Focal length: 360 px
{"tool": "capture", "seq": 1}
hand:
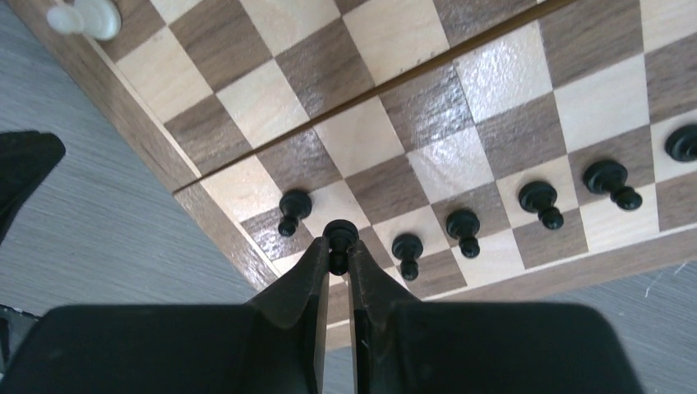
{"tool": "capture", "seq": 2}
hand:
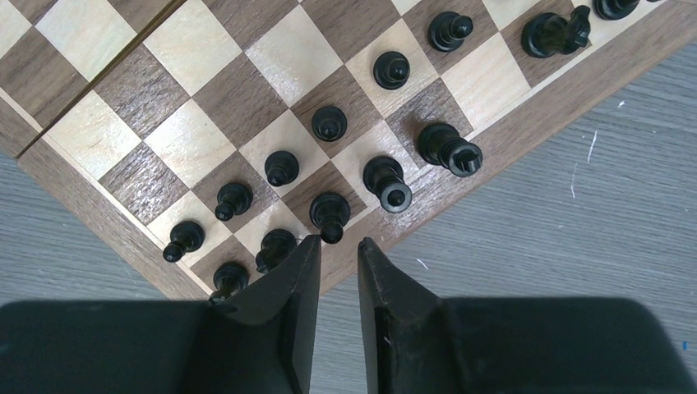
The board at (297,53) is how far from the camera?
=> ~5.9 in
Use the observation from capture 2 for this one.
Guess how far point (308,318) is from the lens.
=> ~4.1 in
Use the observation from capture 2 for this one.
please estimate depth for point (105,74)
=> ~5.9 in
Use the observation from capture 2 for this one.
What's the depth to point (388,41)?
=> ~5.9 in
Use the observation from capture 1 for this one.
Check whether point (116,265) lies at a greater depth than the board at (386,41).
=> yes
